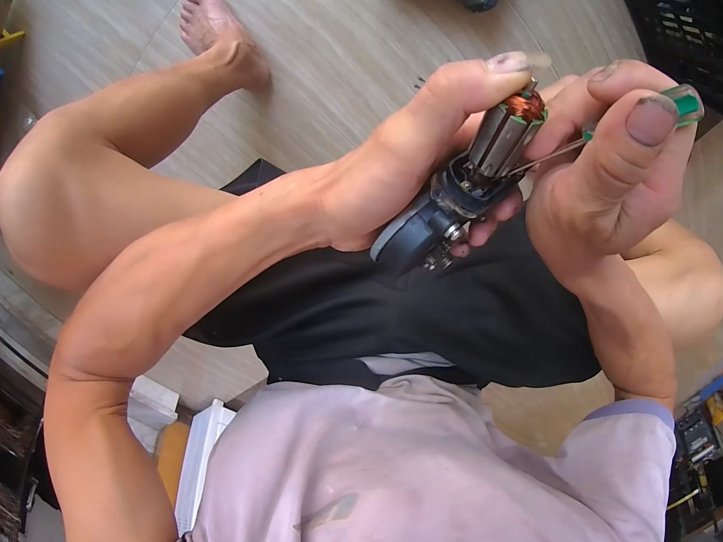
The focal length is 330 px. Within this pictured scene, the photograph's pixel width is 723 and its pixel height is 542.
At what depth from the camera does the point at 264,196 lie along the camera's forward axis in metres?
0.161

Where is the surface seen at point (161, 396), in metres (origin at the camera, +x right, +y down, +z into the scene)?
(-0.813, 0.492, 1.084)

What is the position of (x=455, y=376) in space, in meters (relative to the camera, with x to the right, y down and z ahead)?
(0.125, 0.141, 0.415)

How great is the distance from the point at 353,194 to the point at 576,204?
9.4 centimetres

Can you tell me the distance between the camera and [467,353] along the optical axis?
36.1cm

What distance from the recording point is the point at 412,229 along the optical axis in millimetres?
172

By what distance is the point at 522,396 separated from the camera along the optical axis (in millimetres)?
1264

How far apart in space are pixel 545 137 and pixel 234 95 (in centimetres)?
54.0

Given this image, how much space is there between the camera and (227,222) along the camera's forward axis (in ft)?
0.540

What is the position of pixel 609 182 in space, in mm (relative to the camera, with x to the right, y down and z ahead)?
(85, -32, 88)

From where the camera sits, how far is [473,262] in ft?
1.183

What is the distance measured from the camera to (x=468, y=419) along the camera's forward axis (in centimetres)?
33.4

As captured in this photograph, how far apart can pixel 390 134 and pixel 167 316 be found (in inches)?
6.39

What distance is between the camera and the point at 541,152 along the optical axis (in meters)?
0.119

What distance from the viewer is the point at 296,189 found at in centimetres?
15.7
